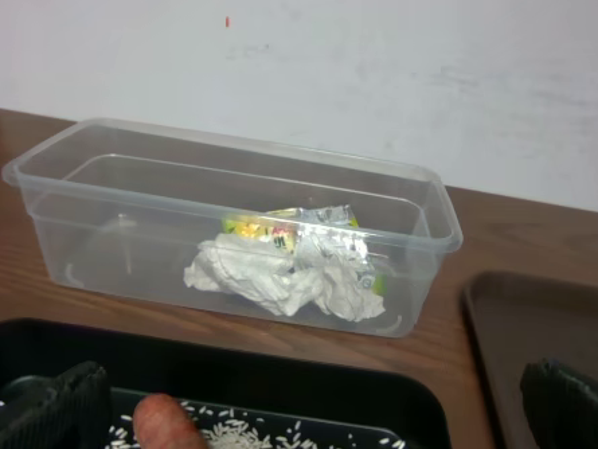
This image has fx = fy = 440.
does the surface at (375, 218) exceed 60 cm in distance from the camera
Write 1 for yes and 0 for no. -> 0
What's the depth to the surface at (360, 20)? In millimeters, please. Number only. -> 530
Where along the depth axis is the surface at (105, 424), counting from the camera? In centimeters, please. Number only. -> 9.7
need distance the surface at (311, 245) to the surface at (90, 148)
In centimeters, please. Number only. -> 23.7
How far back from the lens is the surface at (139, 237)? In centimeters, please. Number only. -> 30.4
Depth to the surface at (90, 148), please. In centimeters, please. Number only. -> 39.9
